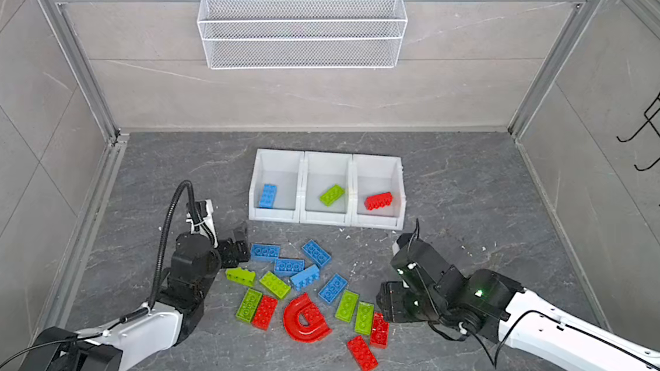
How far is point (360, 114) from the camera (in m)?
1.231
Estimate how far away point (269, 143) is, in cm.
121.0
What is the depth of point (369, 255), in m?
0.977
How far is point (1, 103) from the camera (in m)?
0.805
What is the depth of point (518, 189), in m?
1.107
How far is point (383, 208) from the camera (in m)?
1.053
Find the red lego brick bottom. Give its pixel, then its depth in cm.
(367, 361), 81.2 cm
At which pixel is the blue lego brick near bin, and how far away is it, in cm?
(267, 195), 106.9 cm
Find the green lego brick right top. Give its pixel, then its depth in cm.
(330, 196), 107.8 cm
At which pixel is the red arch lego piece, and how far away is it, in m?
(302, 319), 0.886 m
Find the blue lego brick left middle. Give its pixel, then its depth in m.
(259, 252), 0.963 m
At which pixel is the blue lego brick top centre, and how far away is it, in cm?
(320, 255), 95.8 cm
